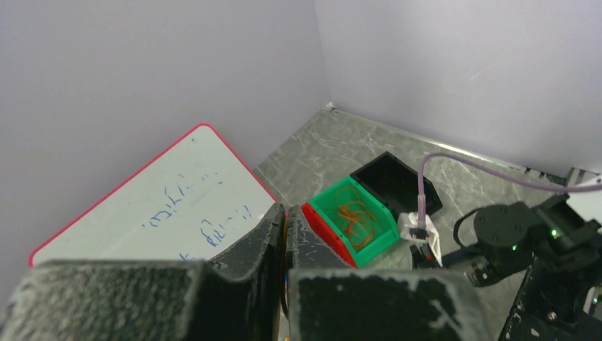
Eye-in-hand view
- Depth to the point at (122, 45), please.
- 57.8 centimetres
- Which one is less deep in the scene, the point at (101, 119) or the point at (270, 132)?
- the point at (101, 119)
- Which of these two is further from the camera: the point at (303, 294), the point at (111, 242)?
- the point at (111, 242)
- Determine whether the point at (444, 135) is positioned at a distance of less than 40 centimetres from the camera. (yes/no)
- no
- Please tell me the depth of the point at (351, 168) as seen from the camera.
- 86.2 centimetres
